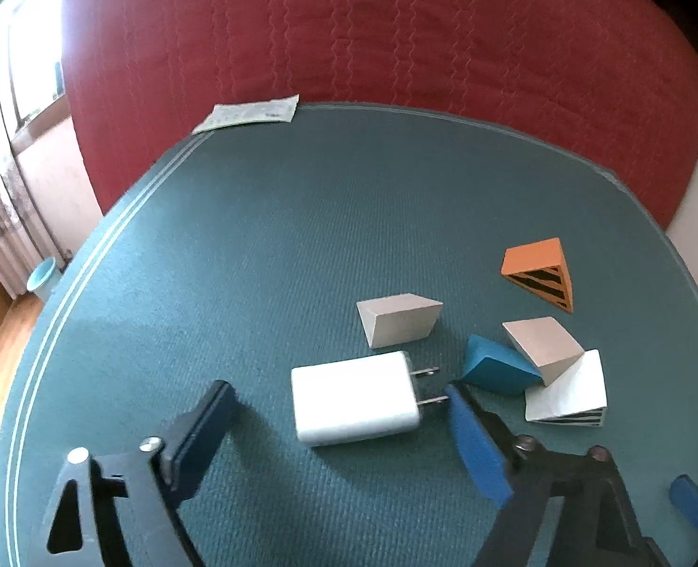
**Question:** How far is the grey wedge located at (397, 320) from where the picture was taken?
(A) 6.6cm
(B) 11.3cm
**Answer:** B

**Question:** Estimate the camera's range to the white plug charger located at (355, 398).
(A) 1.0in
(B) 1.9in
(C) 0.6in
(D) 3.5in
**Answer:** D

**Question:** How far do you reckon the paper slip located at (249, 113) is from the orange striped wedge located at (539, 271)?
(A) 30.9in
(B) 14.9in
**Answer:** B

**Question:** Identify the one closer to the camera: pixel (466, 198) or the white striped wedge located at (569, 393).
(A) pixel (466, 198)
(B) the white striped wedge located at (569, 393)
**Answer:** B

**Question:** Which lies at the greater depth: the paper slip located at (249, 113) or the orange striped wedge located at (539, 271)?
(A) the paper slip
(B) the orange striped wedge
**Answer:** A

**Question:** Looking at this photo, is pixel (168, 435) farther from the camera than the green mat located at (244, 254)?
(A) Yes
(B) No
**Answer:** B

